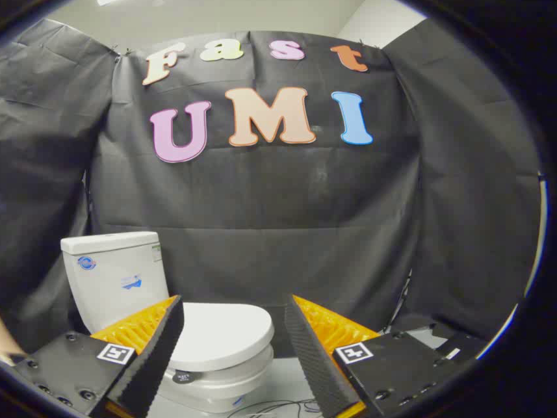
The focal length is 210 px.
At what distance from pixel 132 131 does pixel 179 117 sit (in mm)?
264

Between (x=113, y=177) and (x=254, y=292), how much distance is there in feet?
2.81

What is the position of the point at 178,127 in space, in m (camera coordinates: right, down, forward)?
(-0.404, -0.405, 0.764)

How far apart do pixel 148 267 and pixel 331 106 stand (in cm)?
94.7

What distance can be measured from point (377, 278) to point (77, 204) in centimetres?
137.9

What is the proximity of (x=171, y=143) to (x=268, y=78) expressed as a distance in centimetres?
51.9

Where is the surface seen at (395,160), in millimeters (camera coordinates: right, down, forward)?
(495, -228, 772)

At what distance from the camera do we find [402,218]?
76.5 cm

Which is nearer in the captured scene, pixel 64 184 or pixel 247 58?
pixel 64 184

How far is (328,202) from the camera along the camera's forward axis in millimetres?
774

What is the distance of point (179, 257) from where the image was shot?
0.76m

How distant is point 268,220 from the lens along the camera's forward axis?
0.78m

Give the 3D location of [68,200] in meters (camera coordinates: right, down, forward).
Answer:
(-0.904, -0.059, 0.590)

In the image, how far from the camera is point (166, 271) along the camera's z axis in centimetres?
75.5

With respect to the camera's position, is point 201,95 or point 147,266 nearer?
point 147,266

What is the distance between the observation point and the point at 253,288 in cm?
76.1

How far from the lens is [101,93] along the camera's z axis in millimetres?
634

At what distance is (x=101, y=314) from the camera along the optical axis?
13.28 inches

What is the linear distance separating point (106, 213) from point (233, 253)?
0.64 metres

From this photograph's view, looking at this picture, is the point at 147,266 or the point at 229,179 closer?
the point at 147,266

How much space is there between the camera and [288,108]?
739 millimetres
